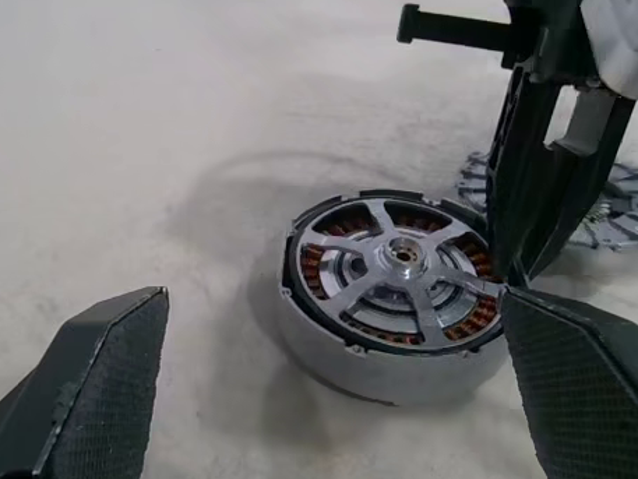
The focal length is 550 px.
Query: Which is the closer of the two, the spot at pixel column 217, row 316 or the spot at pixel column 539, row 333?
Result: spot at pixel column 539, row 333
Query: What's the distance between the spot at pixel column 397, row 324 and the spot at pixel column 217, row 316? In mm, please. Just the number.
Result: 71
Query: Check which of the spot at pixel column 397, row 324 and the spot at pixel column 441, row 105 is farther from the camera.
Result: spot at pixel column 441, row 105
Query: What's the depth of the spot at pixel column 324, row 134 in this frame? In mm, please. Just the number.
Result: 328
Query: From the camera, how far is the spot at pixel column 589, row 384? In mm, please. Just the number.
Result: 75
Query: How much distance separates the camera from the spot at pixel column 224, row 222? In mm, please. Just the number.
Result: 259
